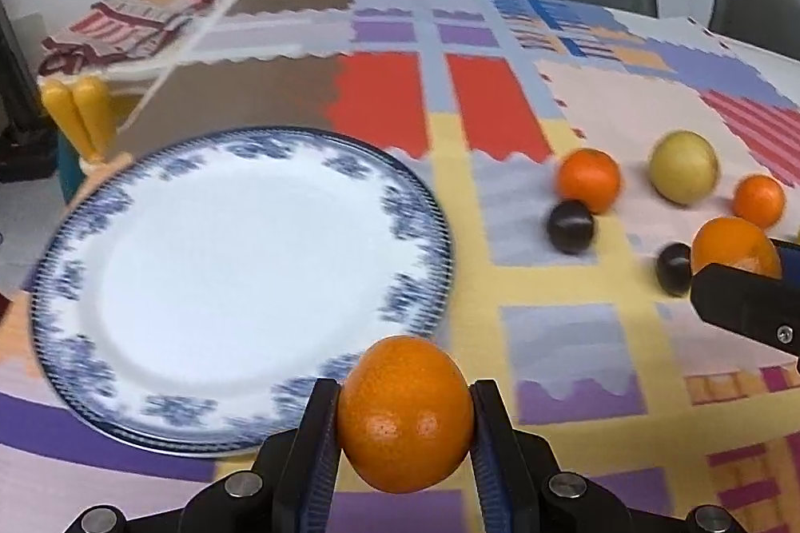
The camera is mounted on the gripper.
Prompt: I'm wondering whether the small orange at [403, 423] is less wide than 2 inches.
A) Yes B) No
Response: A

Prompt: Of the plate at [234, 268] and the small orange at [403, 423], which lies nearer to the camera?
A) the small orange B) the plate
Response: A

